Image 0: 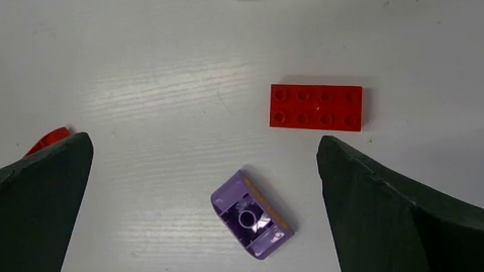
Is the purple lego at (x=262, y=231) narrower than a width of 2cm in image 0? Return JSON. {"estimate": false}
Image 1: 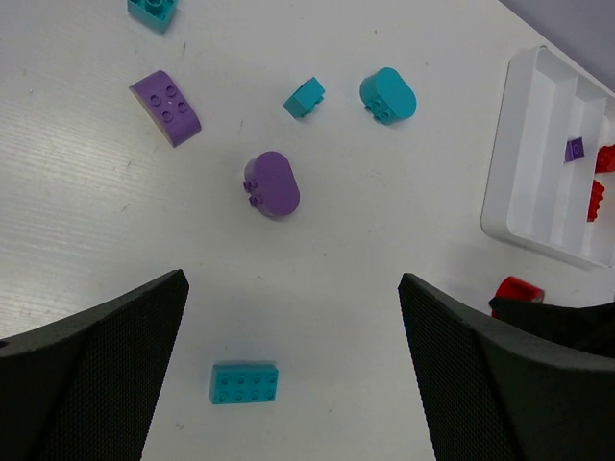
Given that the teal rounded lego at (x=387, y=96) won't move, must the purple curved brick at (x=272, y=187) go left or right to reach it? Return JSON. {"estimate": "right"}
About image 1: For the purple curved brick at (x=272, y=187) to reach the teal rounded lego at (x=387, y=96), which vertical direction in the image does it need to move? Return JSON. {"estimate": "up"}
